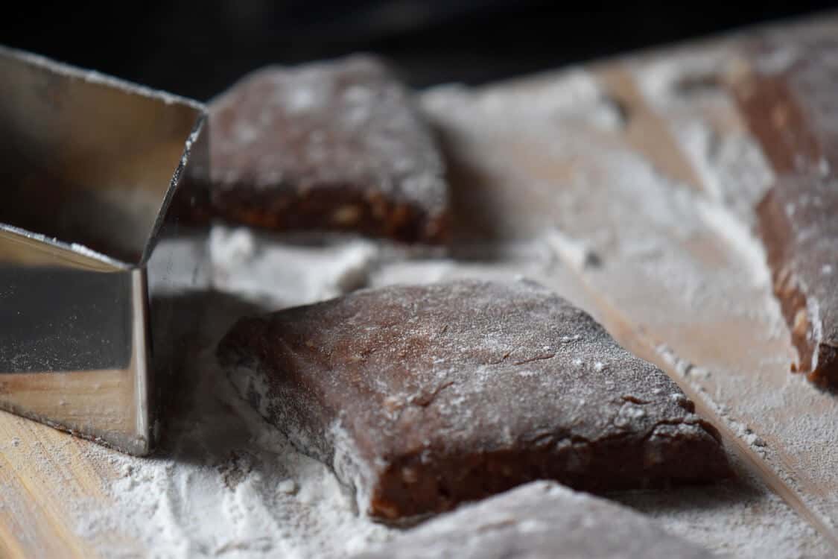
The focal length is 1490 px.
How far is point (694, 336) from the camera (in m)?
0.237
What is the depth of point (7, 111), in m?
0.236
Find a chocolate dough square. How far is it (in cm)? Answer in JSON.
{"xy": [465, 397], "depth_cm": 20.0}
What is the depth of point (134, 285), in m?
0.194
